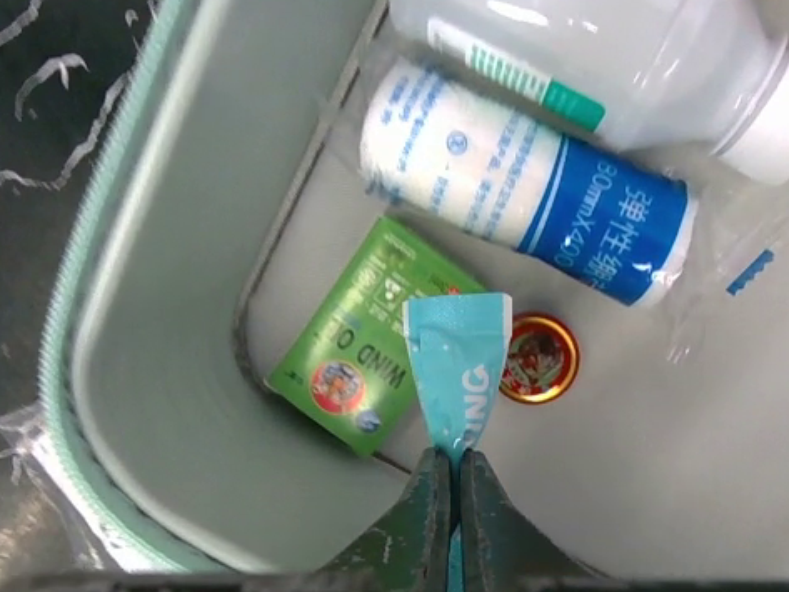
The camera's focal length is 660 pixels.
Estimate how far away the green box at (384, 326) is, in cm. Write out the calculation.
Physical size ~ 5.7 cm
Opposite edges: (317, 422), (436, 252)
Size in the image = sqrt((436 - 317)**2 + (422 - 252)**2) = 208 px
Distance from the camera = focal length * physical size / size in the image = 660 * 5.7 / 208 = 18.1 cm
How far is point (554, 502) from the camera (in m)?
0.198
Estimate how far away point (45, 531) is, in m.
0.225
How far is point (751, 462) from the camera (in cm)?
19.1
